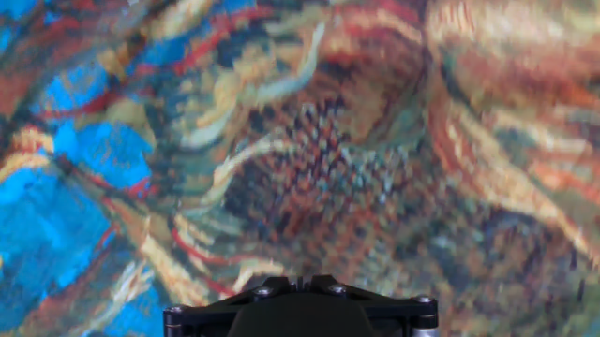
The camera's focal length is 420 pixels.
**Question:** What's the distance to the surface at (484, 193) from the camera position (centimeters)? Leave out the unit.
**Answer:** 28.4

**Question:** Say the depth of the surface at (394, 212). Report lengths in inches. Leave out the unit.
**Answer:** 11.2

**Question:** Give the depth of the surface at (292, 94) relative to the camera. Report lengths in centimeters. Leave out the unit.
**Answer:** 27.6

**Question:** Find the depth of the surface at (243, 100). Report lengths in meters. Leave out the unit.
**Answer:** 0.276

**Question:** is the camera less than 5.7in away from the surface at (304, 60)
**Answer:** no

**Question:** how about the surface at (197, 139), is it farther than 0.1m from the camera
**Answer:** yes

